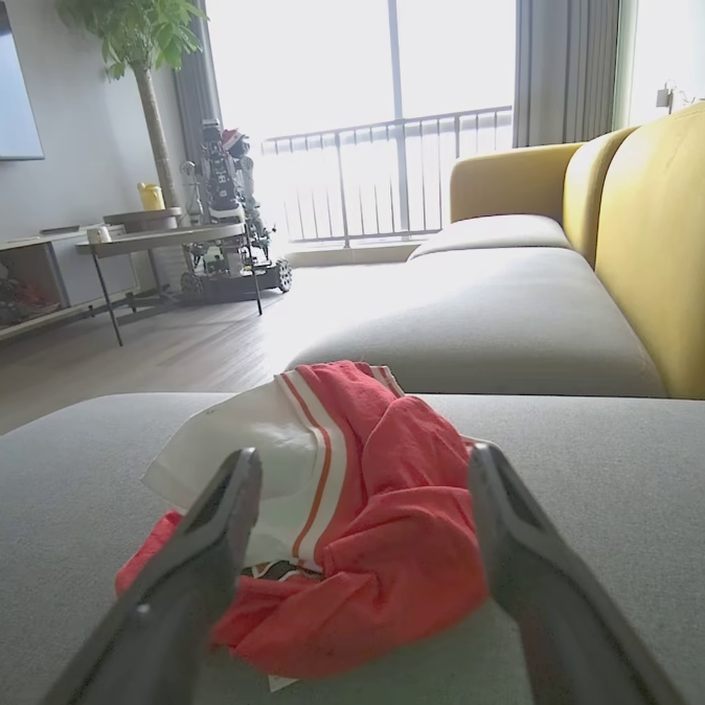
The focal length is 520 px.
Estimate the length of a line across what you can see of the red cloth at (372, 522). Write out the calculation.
Real span ≈ 15.3 cm
Endpoints: (334, 672), (405, 397)
Span in the image = √((405 - 334)² + (672 - 397)²) = 284 px
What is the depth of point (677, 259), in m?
0.708
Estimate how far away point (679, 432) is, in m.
0.422
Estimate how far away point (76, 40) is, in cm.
303.2
